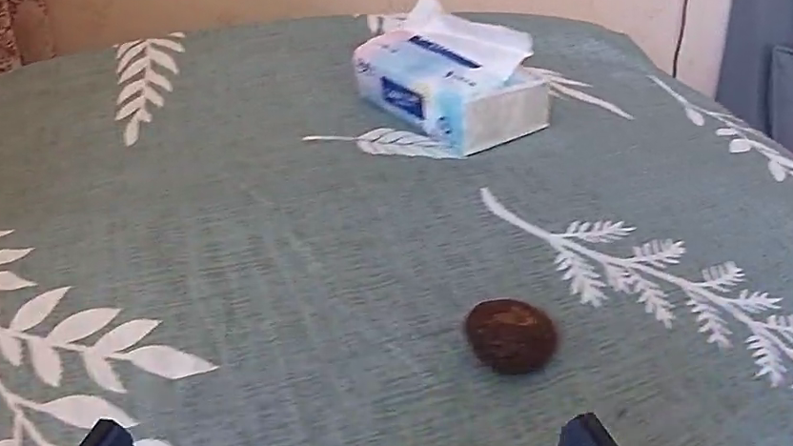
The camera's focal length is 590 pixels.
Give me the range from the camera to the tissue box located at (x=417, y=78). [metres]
0.392 m
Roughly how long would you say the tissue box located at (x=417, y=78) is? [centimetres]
15.0 cm
